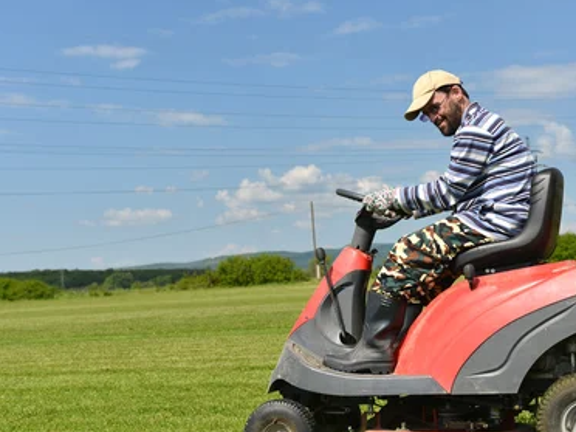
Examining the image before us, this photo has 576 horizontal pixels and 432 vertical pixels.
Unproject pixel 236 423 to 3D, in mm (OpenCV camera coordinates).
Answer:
(-478, 1922, 9337)

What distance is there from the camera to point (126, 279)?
78806mm

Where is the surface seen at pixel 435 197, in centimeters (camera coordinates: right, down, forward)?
(88, -11, 589)

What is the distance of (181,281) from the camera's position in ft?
212

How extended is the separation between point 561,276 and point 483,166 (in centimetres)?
77

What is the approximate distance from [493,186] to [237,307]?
28422 mm

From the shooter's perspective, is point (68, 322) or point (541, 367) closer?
point (541, 367)

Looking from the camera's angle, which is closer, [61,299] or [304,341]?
[304,341]

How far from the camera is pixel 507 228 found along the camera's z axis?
569 cm

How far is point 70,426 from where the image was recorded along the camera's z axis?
10083 mm

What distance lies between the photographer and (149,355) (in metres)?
17.5

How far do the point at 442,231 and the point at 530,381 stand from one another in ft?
3.34

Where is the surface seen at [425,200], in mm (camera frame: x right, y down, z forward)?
(816, -92, 5915)

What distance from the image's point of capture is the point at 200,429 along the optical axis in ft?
30.1

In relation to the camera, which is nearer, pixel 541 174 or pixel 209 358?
pixel 541 174

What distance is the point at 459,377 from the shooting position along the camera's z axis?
5.62m

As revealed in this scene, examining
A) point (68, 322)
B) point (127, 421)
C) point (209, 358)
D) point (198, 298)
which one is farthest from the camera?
point (198, 298)

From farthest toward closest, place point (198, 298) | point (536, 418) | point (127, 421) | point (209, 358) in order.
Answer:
point (198, 298)
point (209, 358)
point (127, 421)
point (536, 418)

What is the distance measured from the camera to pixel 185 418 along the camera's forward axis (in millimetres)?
9929

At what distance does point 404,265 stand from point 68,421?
566cm

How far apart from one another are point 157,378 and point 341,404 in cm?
790

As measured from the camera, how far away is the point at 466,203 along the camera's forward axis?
586cm

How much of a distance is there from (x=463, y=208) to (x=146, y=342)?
15.3m
